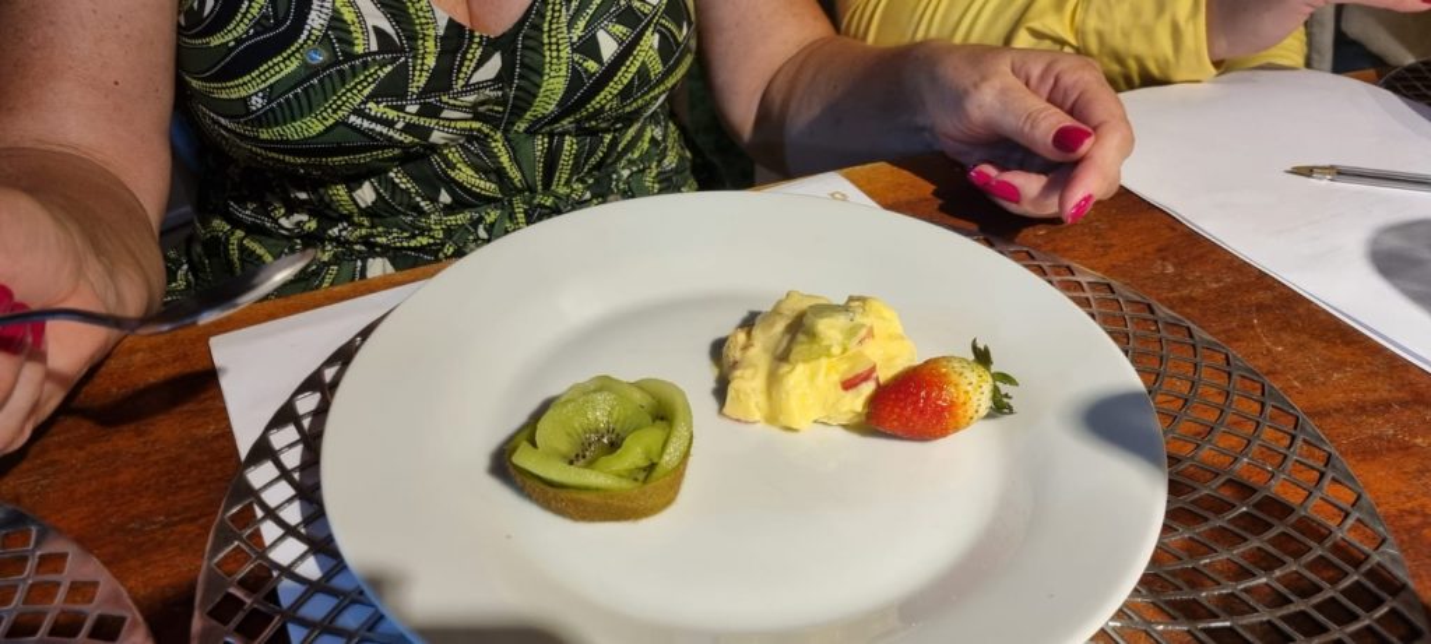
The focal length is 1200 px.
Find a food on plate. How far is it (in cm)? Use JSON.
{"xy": [812, 361], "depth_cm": 37.0}
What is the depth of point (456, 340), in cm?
38.4
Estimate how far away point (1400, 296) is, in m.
0.43
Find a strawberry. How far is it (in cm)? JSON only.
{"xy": [939, 397], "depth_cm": 35.7}
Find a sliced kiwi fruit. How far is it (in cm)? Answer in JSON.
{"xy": [605, 450], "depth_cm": 36.0}
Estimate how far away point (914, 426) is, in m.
0.36
